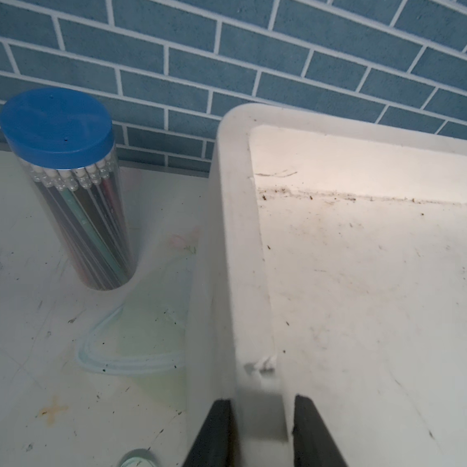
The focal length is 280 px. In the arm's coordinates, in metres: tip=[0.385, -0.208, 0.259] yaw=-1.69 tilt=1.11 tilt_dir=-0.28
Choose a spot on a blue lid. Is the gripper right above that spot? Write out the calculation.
Blue lid: at (55, 124)
Where the gripper would land: (262, 402)
Error right in the picture ≈ -0.136 m
Error up in the picture ≈ 0.164 m
Picture right, in the arm's axes = (cos(yaw), sin(yaw)) = (cos(-1.69), sin(-1.69)) = (-0.119, -0.993)
Picture up, in the arm's axes = (-sin(yaw), cos(yaw)) = (0.993, -0.119)
Move = error right × picture right + error up × picture up = -0.136 × (-0.119, -0.993) + 0.164 × (0.993, -0.119) = (0.179, 0.116) m
Goal = tip + move = (0.385, -0.208) + (0.179, 0.116) = (0.564, -0.092) m
Distance to move = √(0.179² + 0.116²) = 0.213 m
Lined up (within 0.02 m)? 0.213 ≥ 0.02, so no
